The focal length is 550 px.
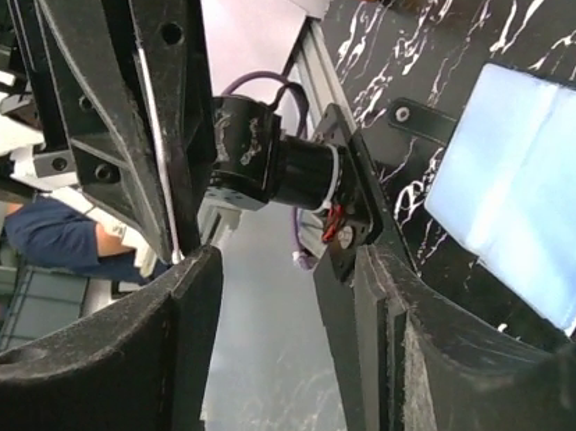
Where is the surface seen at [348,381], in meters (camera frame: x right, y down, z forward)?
(0.045, 0.124, 0.410)

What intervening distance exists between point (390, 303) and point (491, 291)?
0.657 feet

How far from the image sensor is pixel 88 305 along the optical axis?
99.30 inches

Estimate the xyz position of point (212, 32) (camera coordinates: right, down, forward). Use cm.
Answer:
(-10.0, -24.2, 72.0)

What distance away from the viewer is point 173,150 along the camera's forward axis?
0.600 feet

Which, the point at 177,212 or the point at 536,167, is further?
the point at 536,167

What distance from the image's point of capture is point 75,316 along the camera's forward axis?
2.515 metres

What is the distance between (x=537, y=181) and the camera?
25.4cm

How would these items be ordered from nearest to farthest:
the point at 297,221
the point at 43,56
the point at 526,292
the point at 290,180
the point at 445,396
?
the point at 445,396 → the point at 43,56 → the point at 526,292 → the point at 290,180 → the point at 297,221

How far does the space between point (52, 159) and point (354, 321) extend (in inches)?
10.33

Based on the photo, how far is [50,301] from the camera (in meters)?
2.521

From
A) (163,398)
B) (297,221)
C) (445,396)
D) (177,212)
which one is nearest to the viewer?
(445,396)

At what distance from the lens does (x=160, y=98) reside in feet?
0.618

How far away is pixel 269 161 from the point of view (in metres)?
0.448

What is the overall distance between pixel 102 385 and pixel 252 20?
700mm

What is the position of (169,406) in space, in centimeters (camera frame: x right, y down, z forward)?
(-2.1, 3.4, 10.1)

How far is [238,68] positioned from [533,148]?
1.855 feet

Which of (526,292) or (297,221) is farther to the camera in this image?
(297,221)

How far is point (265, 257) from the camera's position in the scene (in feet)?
2.250

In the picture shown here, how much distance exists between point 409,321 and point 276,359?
49.8cm

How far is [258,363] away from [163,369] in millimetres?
542

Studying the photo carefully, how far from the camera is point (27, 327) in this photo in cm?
243.1

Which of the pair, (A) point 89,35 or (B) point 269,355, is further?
(B) point 269,355
